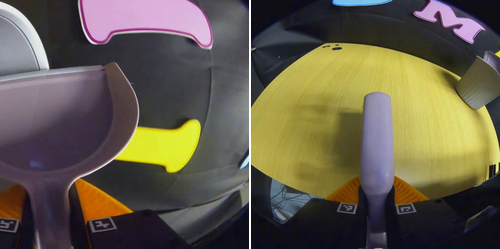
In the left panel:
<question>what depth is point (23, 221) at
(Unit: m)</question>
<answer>0.062 m from the camera.</answer>
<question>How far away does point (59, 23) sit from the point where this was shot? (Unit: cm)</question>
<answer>Maybe 30.0 cm.</answer>
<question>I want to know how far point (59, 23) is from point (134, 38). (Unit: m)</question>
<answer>Straight line: 0.199 m.</answer>
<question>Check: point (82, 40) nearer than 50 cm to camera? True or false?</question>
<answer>true</answer>
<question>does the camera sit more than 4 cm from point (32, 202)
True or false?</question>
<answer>true</answer>
